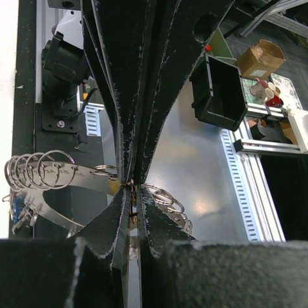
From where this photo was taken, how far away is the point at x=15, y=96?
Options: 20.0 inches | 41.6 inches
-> 20.0 inches
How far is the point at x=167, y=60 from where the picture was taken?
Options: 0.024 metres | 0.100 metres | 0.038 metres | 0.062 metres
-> 0.100 metres
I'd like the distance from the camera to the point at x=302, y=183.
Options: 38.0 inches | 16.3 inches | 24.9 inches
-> 38.0 inches
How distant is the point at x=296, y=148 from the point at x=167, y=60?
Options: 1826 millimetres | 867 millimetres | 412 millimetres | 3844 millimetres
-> 867 millimetres
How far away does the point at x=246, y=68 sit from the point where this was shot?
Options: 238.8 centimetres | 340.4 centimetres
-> 238.8 centimetres
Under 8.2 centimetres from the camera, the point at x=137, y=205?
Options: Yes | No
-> No
